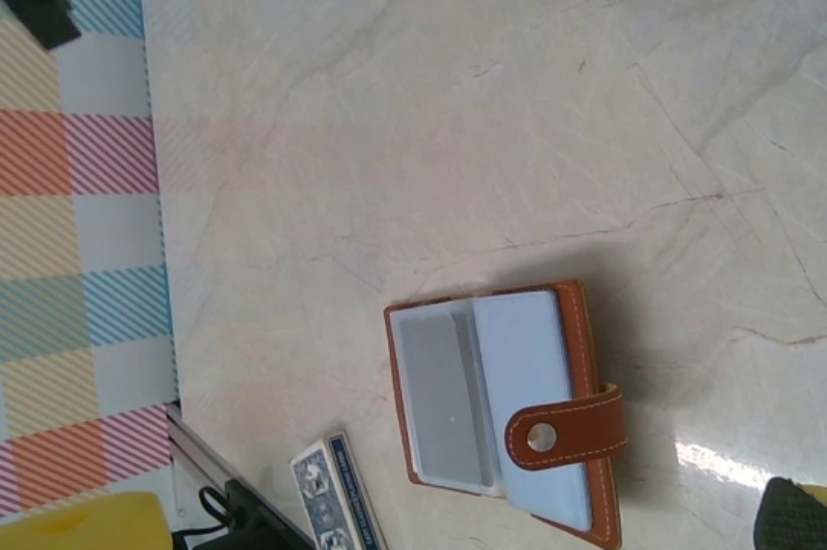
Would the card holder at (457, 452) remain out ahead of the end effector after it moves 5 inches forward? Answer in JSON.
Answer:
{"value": true}
